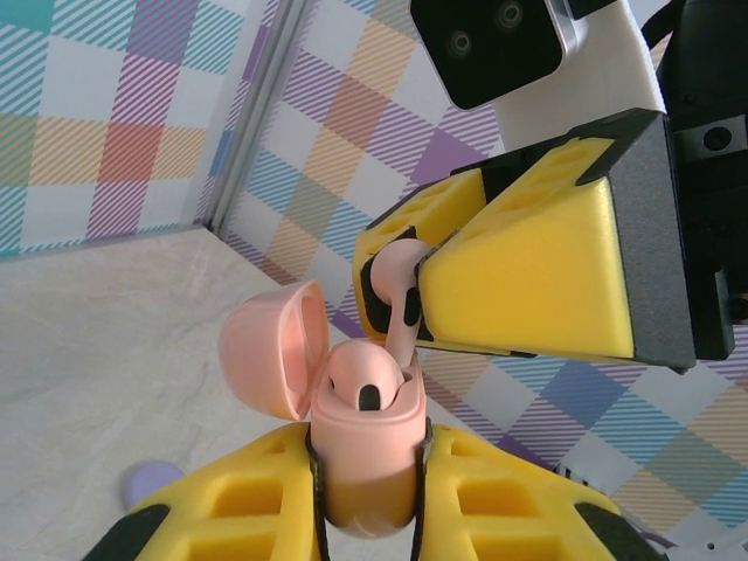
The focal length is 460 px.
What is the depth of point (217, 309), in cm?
64.6
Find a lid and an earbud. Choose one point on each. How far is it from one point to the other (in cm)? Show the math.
Lid: pixel (274, 341), depth ~ 7.8 cm
Earbud: pixel (365, 374), depth ~ 7.6 cm
Gap across the image ~ 1.6 cm
Depth gap = 7.8 - 7.6 = 0.2 cm
Total distance = sqrt(gap across the image**2 + depth gap**2) = sqrt(1.6**2 + 0.2**2) = 1.6 cm
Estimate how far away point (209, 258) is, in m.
0.742
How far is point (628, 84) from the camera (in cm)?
13.8
